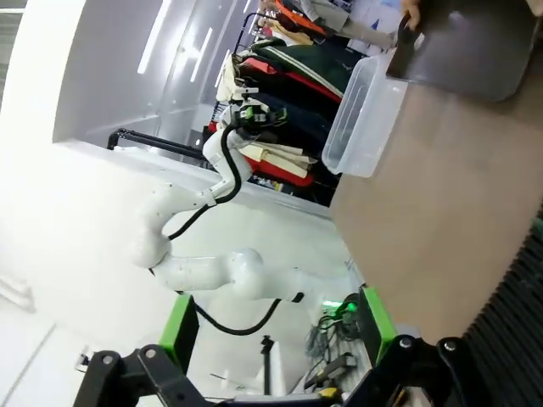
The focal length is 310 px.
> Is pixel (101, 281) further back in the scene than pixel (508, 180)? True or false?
True
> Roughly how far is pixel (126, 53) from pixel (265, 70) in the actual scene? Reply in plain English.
The straight-line distance between pixel (126, 53) and pixel (265, 70) is 1.65 m.
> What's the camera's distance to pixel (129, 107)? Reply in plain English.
In camera coordinates, pixel (129, 107) has a depth of 3.03 m.
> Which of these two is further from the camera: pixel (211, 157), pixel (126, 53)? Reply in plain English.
Of pixel (211, 157) and pixel (126, 53), the more distant from the viewpoint is pixel (126, 53).
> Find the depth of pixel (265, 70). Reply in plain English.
The camera is separated from pixel (265, 70) by 1.75 m.
